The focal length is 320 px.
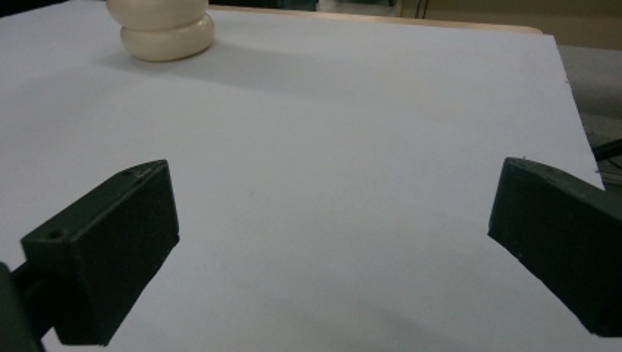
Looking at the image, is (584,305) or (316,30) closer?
(584,305)

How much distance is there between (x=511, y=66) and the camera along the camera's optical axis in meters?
0.29

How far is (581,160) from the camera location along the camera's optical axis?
19.0cm

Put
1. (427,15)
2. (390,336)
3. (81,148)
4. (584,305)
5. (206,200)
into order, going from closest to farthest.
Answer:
(584,305) < (390,336) < (206,200) < (81,148) < (427,15)

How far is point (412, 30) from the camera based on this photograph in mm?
388

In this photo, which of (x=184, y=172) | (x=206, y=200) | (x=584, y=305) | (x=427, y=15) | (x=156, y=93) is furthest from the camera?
(x=427, y=15)

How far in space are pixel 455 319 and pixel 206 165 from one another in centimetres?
16.2

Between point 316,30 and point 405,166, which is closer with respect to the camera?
point 405,166

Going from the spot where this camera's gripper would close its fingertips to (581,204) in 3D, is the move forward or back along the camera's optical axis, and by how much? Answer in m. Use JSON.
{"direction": "back", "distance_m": 0.046}

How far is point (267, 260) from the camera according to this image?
149mm

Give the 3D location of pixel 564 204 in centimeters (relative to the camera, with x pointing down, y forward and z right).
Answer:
(0.6, 7.0, 5.6)

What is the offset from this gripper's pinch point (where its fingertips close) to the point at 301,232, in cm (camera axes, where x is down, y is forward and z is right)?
(2.2, 4.8, -1.3)

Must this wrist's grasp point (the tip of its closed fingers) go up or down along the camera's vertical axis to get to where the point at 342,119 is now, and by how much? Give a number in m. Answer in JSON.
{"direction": "up", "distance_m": 0.049}

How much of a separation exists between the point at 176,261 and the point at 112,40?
0.40 m

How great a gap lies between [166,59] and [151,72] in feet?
0.09

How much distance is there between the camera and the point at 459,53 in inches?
12.73

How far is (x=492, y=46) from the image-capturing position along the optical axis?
13.18 inches

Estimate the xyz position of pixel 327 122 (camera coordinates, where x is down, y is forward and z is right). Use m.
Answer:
(-0.040, 0.237, 0.013)

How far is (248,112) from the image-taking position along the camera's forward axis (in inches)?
9.97

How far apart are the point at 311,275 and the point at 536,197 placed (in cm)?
9.3

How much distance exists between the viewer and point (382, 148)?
21.0 centimetres

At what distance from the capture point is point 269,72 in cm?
31.1

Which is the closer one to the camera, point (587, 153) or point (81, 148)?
point (587, 153)

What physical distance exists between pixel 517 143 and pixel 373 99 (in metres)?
0.11

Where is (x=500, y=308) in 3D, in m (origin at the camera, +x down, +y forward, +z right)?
(0.052, 0.124, 0.075)

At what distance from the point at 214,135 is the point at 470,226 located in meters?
0.17

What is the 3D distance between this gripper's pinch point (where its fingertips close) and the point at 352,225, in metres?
0.05
